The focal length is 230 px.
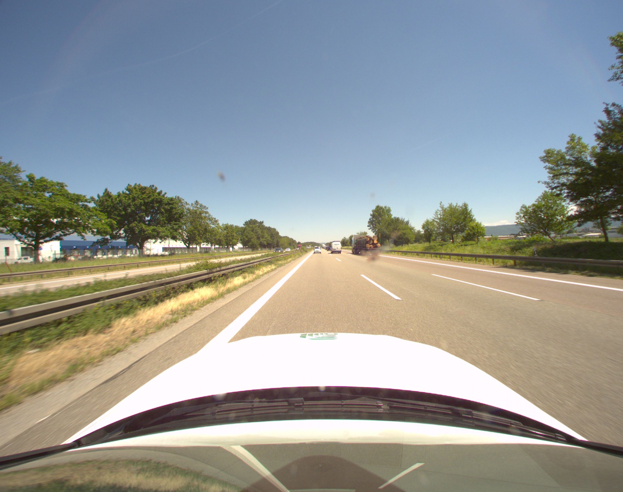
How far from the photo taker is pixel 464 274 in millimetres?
12008

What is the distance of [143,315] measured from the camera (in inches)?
194

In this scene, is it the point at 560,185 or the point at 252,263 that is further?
the point at 560,185

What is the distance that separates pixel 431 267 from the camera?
16264 millimetres

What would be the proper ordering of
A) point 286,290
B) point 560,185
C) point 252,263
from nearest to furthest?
1. point 286,290
2. point 252,263
3. point 560,185

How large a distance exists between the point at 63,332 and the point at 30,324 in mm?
376

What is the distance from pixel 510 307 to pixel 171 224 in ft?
213

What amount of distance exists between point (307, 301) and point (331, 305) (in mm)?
696

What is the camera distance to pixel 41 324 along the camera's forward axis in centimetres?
349

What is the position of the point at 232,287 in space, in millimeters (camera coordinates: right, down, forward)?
(-3073, 1546, 8597)

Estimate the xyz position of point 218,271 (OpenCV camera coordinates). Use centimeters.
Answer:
(-405, 110, 972)

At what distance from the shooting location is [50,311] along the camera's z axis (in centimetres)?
362

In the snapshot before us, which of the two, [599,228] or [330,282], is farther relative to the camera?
[599,228]

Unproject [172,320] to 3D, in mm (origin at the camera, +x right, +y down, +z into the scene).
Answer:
(-3003, 1568, 4882)

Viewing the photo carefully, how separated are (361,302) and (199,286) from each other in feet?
17.9

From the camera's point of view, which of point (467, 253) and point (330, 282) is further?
point (467, 253)

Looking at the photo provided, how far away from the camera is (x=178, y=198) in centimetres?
6870

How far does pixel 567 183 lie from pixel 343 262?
690 inches

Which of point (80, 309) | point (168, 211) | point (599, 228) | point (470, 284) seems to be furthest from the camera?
point (168, 211)

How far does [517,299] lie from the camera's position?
6.50 m

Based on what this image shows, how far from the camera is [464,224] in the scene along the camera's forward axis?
112ft

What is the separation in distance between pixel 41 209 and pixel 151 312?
38907mm

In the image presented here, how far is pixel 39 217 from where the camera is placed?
29529 millimetres
